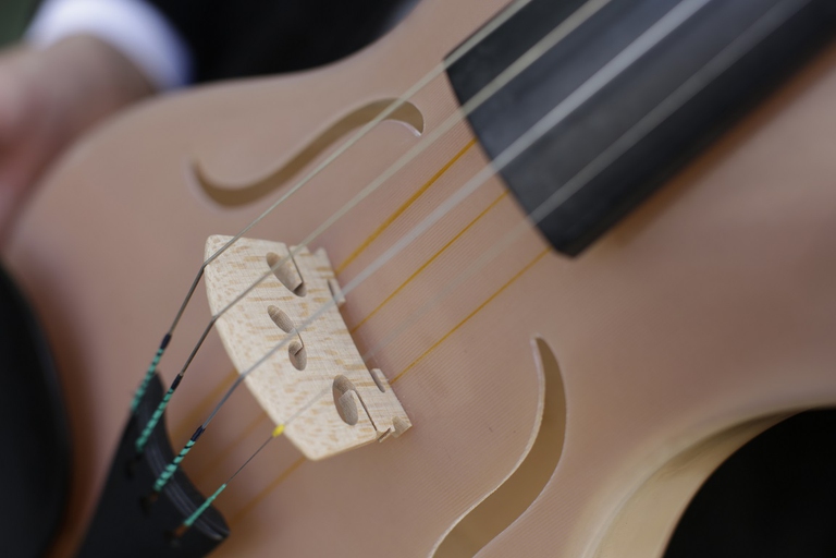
The range from the camera to the teal thread wrapping at x=152, y=422 is 19 centimetres.
